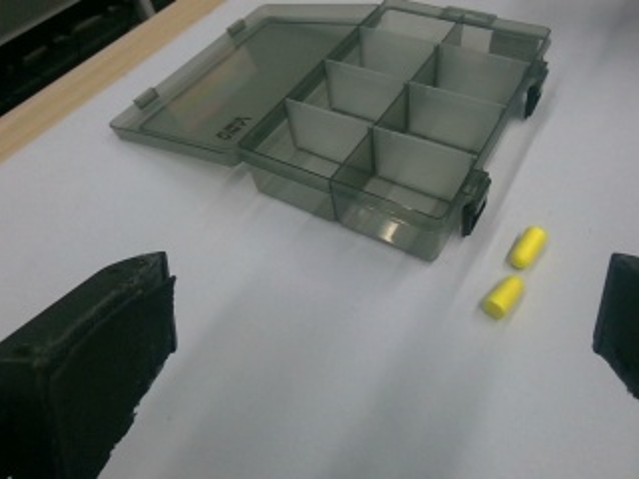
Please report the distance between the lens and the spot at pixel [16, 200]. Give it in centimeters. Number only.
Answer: 32.3
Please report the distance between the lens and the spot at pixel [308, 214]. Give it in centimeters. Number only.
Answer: 27.7
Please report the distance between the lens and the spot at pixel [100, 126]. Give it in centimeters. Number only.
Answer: 36.0
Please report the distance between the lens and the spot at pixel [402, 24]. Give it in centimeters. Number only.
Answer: 34.8
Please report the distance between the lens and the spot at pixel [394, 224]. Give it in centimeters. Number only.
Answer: 22.9
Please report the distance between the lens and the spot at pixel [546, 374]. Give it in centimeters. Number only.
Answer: 20.2
